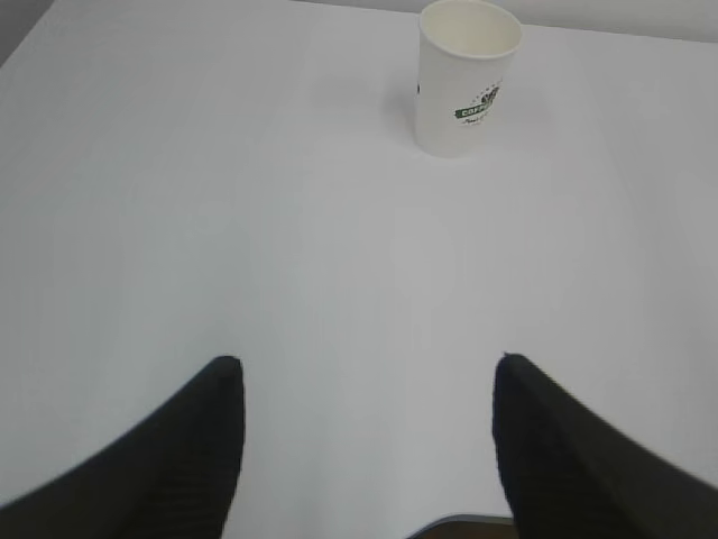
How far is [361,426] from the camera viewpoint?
0.36 metres

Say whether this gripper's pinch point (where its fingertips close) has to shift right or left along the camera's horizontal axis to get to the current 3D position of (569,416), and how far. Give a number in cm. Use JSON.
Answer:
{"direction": "right", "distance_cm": 3.2}

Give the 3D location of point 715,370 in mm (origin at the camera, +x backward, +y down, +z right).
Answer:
(-402, 86, 257)

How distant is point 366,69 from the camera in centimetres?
60.4

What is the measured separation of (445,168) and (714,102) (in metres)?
0.33

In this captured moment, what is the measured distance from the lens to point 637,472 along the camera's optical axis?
0.07 metres

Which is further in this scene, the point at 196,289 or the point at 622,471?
the point at 196,289

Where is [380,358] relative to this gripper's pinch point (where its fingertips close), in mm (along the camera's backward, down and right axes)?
(-269, 44, 13)

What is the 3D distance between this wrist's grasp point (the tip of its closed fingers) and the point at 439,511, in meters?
0.25

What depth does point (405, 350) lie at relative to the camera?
1.294 feet

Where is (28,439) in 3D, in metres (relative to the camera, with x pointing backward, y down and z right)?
(-0.338, 0.114, -0.201)

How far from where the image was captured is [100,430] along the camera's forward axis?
345 millimetres

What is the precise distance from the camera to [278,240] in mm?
448

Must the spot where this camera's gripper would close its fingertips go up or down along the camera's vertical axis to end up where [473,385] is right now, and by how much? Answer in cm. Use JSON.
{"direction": "down", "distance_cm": 6.1}

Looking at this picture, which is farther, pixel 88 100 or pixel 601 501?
pixel 88 100

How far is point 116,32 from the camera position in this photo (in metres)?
0.61

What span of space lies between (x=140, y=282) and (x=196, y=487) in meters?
0.35

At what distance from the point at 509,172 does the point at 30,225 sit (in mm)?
411

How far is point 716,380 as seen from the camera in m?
0.40

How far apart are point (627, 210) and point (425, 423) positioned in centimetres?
28.0

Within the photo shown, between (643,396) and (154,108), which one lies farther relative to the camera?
(154,108)

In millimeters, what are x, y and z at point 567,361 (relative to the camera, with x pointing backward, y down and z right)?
(-399, 79, 149)

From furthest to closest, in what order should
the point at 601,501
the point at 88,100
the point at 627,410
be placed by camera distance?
1. the point at 88,100
2. the point at 627,410
3. the point at 601,501

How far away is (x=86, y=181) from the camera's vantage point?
47.2 cm

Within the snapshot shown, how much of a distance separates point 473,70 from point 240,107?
0.777ft

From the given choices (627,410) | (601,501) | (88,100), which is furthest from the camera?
(88,100)

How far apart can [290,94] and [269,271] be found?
0.22 m
